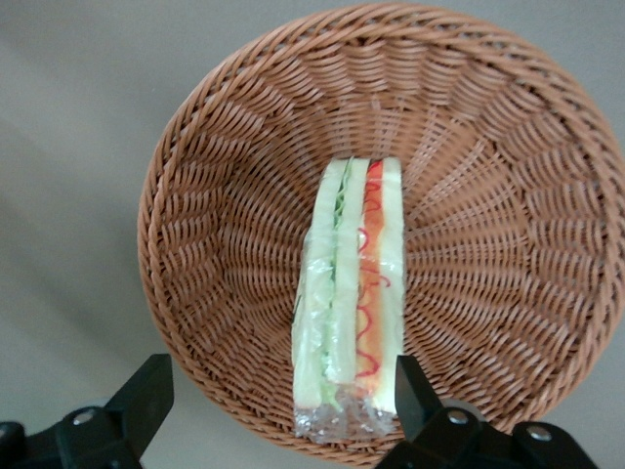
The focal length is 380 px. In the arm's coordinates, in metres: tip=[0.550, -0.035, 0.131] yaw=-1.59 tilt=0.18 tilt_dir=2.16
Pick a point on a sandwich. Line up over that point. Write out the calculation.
Sandwich: at (351, 302)
Where the gripper would land: (294, 341)
Error right in the image ~ 0.026 m
Error up in the image ~ 0.015 m
Image right, in the arm's axes = (cos(yaw), sin(yaw)) = (cos(-1.59), sin(-1.59)) = (-0.019, -1.000)
Image up, in the arm's axes = (-sin(yaw), cos(yaw)) = (1.000, -0.019)
Move = error right * image right + error up * image up = 0.026 * (-0.019, -1.000) + 0.015 * (1.000, -0.019) = (0.015, -0.026) m
Goal = tip + move = (0.550, -0.035) + (0.015, -0.026) = (0.565, -0.061) m
Length of the move = sqrt(0.015**2 + (-0.026)**2) = 0.030 m
Lined up already (within 0.02 m)? 0.030 >= 0.02, so no
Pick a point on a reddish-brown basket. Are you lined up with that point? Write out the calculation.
Reddish-brown basket: at (489, 148)
Where the gripper would land: (294, 341)
Error right in the image ~ 0.107 m
Error up in the image ~ 0.085 m
Image right, in the arm's axes = (cos(yaw), sin(yaw)) = (cos(-1.59), sin(-1.59)) = (-0.019, -1.000)
Image up, in the arm's axes = (-sin(yaw), cos(yaw)) = (1.000, -0.019)
Move = error right * image right + error up * image up = 0.107 * (-0.019, -1.000) + 0.085 * (1.000, -0.019) = (0.083, -0.109) m
Goal = tip + move = (0.550, -0.035) + (0.083, -0.109) = (0.633, -0.144) m
Length of the move = sqrt(0.083**2 + (-0.109)**2) = 0.137 m
Lined up (within 0.02 m)? 0.137 >= 0.02, so no
